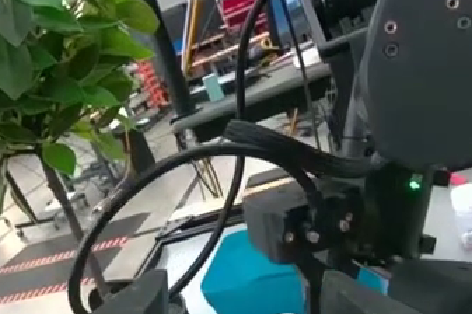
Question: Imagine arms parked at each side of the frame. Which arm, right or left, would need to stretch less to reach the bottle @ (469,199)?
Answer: right

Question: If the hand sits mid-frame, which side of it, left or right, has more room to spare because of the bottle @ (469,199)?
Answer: left

